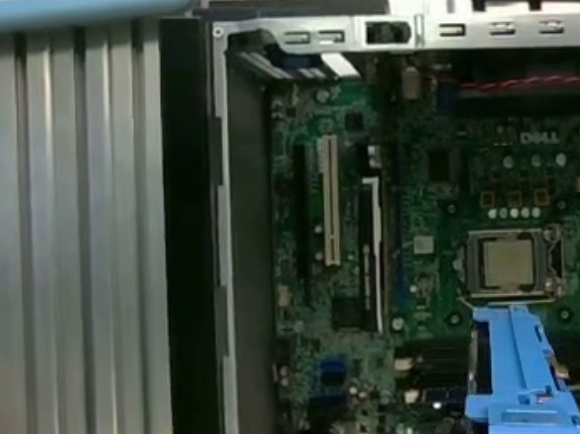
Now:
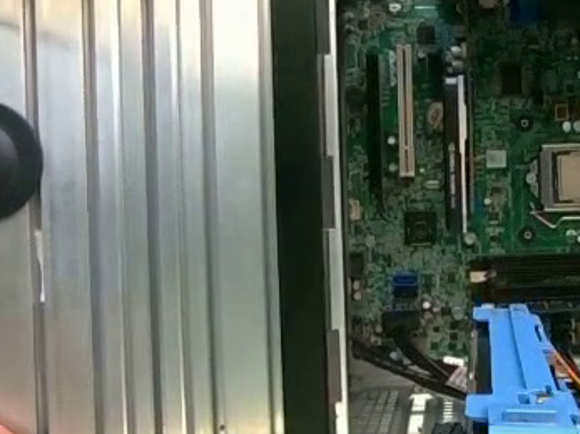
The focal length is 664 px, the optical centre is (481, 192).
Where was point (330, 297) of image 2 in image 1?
[223, 424]
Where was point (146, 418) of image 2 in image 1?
out of view
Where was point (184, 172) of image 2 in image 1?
[118, 255]
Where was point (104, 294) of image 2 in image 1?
[39, 375]
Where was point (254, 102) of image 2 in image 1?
hidden
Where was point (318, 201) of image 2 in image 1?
[210, 331]
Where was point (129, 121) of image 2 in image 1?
[63, 204]
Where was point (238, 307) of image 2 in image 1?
hidden
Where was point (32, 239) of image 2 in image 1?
out of view
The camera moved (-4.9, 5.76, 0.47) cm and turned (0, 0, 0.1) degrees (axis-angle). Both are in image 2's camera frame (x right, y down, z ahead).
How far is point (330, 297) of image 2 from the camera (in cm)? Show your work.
In image 1: (223, 424)
Lens distortion: small
Without the rotation = (223, 424) rotated by (0, 0, -0.1) degrees = (223, 424)
Shift in y = 424 - 297 = 127 px
Pixels from centre = 424 - 192 = 232 px
Depth = (focal length · move down - pixels from centre · move ahead) / shift = (664 · 5.76 - 232 · 0.47) / 127 = (3824.64 - 109.04) / 127 = 3715.6 / 127 = 29.3 cm
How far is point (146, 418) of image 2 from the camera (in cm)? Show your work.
In image 1: out of view, so can't triangulate
Depth ≈ 45.0 cm
